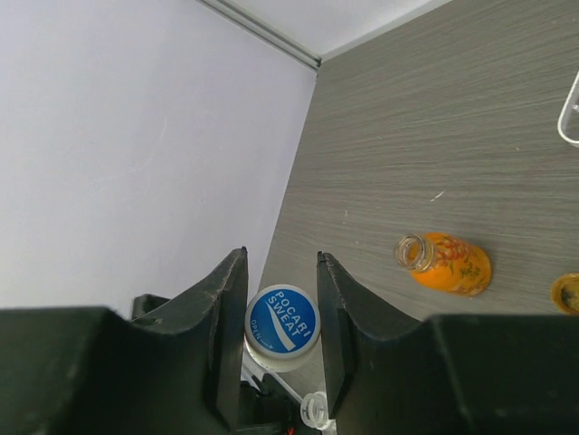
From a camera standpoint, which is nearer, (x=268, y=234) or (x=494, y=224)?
(x=494, y=224)

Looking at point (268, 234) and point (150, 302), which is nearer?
point (150, 302)

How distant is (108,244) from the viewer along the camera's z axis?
0.733 metres

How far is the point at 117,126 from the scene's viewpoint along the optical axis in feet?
2.363

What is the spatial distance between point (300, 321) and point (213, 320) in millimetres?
57

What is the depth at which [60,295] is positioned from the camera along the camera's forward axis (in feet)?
2.295

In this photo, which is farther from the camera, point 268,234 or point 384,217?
point 268,234

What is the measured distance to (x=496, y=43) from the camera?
1.552ft

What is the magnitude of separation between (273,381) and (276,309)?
0.608 meters

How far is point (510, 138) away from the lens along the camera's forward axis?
424mm

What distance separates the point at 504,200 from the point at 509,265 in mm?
77

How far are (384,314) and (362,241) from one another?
20.43 inches

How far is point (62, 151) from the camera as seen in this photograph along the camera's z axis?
678mm

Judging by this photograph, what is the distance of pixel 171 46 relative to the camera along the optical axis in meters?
0.756

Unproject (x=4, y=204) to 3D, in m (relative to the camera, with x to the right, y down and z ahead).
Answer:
(-0.523, -0.023, 0.641)

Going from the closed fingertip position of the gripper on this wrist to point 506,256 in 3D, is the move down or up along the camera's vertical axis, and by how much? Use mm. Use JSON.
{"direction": "down", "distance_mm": 26}

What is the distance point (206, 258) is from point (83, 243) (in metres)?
0.259

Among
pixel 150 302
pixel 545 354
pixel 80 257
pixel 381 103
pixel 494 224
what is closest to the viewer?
pixel 545 354

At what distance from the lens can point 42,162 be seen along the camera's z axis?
664 mm

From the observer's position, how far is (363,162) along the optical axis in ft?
2.106

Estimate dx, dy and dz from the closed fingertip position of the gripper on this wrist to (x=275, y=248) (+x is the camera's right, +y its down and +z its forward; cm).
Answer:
(-3.3, 5.5, 67.0)

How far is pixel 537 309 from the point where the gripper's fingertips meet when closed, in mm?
334

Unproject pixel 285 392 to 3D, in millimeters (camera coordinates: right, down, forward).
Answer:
(-10, 318, 638)

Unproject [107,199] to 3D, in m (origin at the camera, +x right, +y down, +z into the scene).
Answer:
(-0.378, -0.035, 0.724)

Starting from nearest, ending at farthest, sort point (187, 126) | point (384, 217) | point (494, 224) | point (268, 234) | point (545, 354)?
point (545, 354) → point (494, 224) → point (384, 217) → point (187, 126) → point (268, 234)

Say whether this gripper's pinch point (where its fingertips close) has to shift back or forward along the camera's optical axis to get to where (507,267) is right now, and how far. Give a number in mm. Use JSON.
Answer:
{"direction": "forward", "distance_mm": 240}

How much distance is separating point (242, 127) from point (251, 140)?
3.8 centimetres
